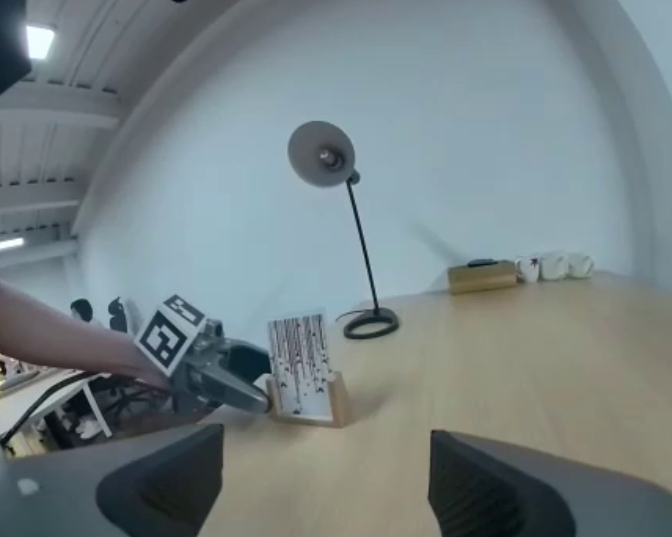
Prompt: Looking at this photo, is the point at (262, 168) or the stand at (338, 401) farther from where the picture was taken?
Response: point at (262, 168)

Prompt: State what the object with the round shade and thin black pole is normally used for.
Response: It is a lamp, normally used for giving light.

Prompt: Estimate the true distance between the point at (501, 401) and the point at (226, 333). [meters] Just the number.
Response: 1.50

Prompt: how far away is the point at (313, 454) from the camera in this shot
[meters] Just the number.
Response: 0.20

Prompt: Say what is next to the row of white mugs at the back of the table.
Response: A wooden box with a dark object on top is next to the mugs.

Prompt: From the stand at (338, 401), how far is the point at (432, 142), in meters? Just the number.
Response: 0.95

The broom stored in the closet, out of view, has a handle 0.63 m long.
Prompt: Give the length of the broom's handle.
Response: 0.63 m

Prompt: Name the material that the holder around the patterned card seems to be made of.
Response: The holder seems to be made of light wood.

